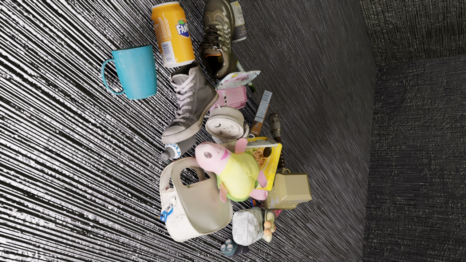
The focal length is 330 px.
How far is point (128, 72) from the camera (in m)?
0.654
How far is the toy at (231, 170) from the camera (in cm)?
89.0
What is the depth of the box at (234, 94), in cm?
101.1
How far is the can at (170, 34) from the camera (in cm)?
79.9
